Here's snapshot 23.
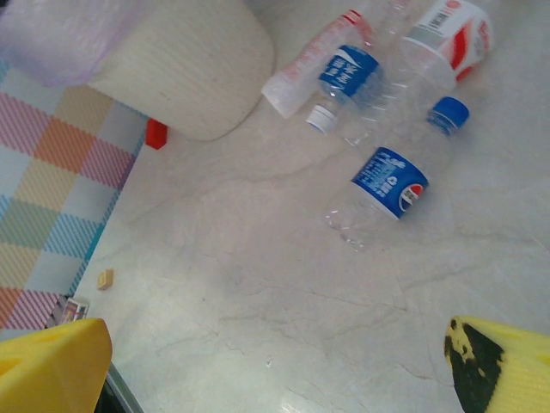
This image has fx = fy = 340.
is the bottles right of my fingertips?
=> yep
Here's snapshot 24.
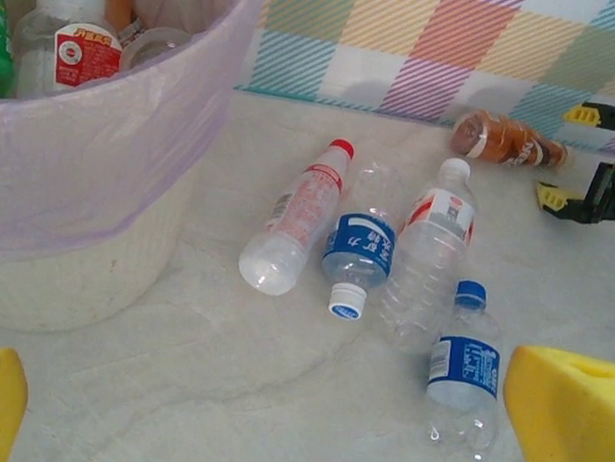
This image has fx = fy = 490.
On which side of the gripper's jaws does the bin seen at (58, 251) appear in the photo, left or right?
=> left
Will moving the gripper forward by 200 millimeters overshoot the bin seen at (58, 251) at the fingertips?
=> yep
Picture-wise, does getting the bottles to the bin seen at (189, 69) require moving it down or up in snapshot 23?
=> up
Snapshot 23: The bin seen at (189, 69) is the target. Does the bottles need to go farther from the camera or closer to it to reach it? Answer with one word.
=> farther
